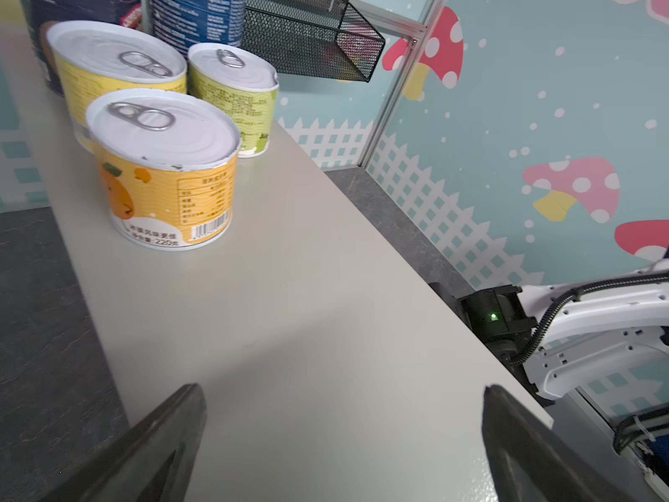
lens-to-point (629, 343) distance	39 cm.
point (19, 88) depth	22 cm.
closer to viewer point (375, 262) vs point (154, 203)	Point (154, 203).
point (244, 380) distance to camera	15 cm.
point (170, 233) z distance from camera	17 cm.
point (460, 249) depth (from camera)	89 cm.
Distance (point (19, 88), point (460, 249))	94 cm.
